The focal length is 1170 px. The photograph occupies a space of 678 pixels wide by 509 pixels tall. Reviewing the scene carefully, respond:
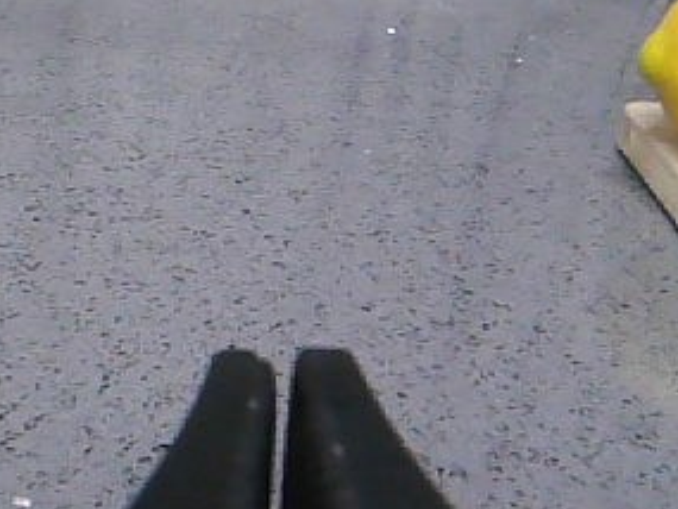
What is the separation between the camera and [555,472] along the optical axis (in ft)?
0.921

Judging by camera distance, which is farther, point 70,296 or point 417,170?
point 417,170

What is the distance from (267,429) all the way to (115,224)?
0.893 feet

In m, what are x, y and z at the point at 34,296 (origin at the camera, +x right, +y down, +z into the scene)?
(-0.083, 0.011, 0.320)

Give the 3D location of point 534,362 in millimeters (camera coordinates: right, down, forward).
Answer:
(51, 28, 320)

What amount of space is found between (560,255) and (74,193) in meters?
0.156

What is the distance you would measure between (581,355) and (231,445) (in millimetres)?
244

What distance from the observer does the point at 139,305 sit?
1.057 ft

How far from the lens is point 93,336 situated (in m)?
0.306

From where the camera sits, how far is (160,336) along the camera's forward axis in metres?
0.310

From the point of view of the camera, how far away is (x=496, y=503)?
268 mm

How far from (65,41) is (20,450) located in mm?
287

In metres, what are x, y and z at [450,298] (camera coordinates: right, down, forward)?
(0.032, 0.012, 0.344)

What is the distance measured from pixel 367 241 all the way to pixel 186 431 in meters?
0.276

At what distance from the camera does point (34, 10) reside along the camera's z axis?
0.544m

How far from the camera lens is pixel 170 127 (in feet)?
1.429

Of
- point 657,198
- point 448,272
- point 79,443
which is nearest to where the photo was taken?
point 79,443

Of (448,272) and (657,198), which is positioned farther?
(657,198)

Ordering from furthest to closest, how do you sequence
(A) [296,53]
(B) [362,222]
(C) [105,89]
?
(A) [296,53], (C) [105,89], (B) [362,222]

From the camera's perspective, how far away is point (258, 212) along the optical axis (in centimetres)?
38.0

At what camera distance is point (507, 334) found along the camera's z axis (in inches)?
13.01

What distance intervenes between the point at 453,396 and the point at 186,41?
280 millimetres

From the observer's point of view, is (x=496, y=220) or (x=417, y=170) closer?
(x=496, y=220)
